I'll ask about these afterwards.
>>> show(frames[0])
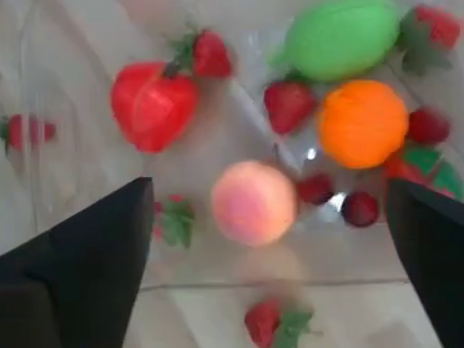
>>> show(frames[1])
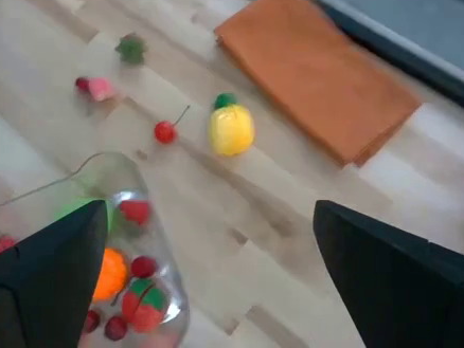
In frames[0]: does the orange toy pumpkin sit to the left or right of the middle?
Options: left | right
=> right
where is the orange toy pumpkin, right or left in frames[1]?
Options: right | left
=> left
